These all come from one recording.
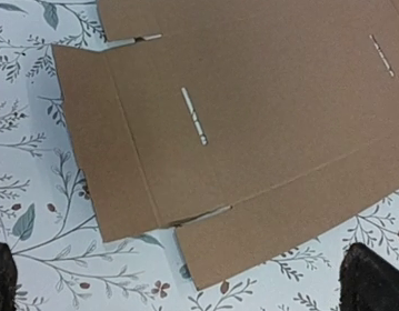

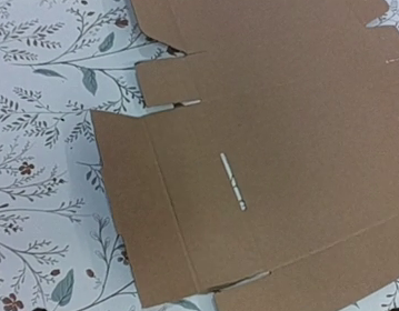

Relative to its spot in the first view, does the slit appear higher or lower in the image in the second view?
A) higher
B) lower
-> B)
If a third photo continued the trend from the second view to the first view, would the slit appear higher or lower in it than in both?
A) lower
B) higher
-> B)
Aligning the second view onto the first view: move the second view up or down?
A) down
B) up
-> B)
